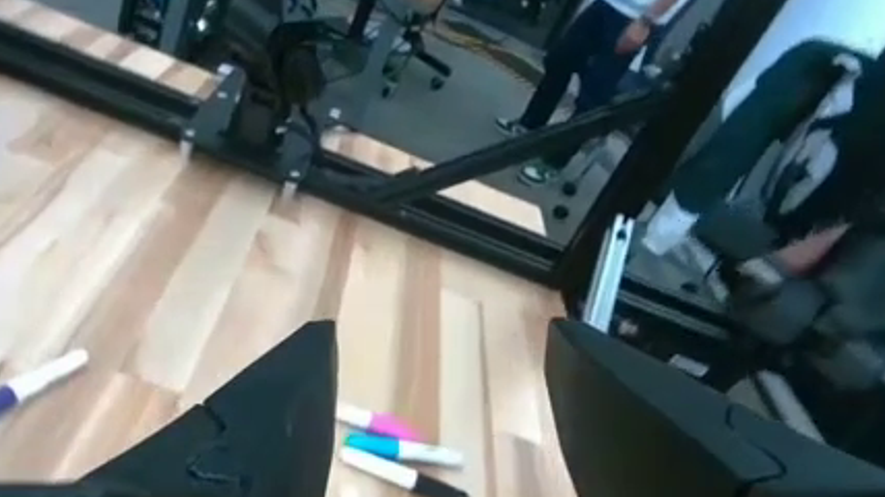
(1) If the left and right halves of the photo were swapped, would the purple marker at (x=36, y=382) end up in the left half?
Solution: no
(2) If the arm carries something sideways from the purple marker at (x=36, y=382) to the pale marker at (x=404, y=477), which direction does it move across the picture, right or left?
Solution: right
